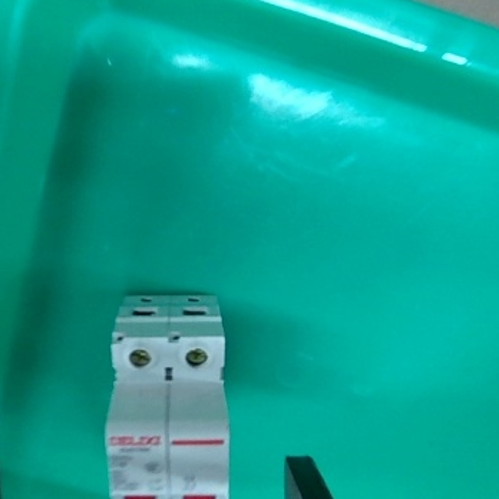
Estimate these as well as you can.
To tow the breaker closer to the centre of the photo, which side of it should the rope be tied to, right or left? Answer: right
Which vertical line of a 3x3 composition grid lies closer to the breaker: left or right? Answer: left
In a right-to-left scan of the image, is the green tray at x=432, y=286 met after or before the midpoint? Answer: before
